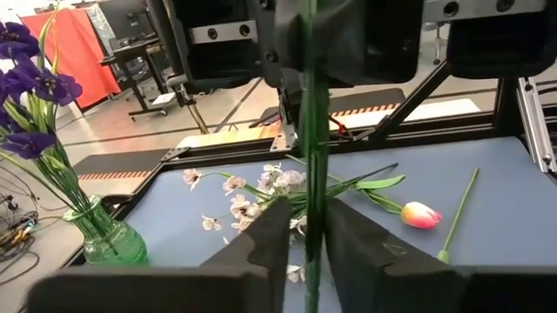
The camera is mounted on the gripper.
How much must you move, and which ways, to put your fingers on the green vase in inches?
=> left by 9.6; down by 7.7; forward by 9.0
Are the jaws nearer the stem at (476, 170) or the purple bloom at (26, 143)?
=> purple bloom
